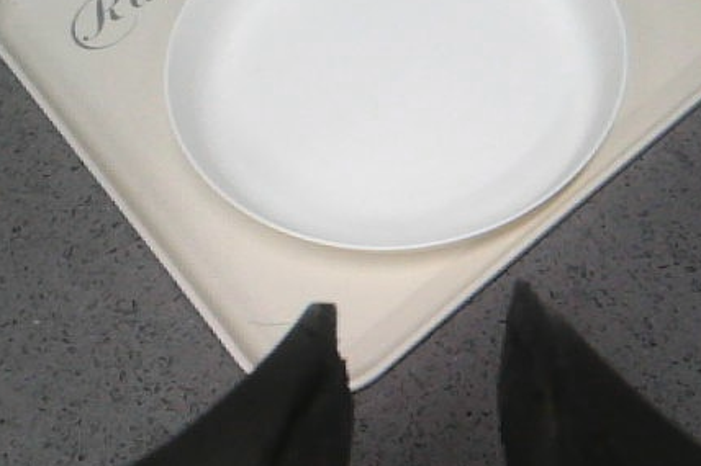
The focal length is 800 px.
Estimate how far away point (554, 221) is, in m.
0.30
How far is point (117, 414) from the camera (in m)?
0.27
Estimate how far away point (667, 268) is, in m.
0.29
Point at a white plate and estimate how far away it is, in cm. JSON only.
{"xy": [395, 69], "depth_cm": 33.9}
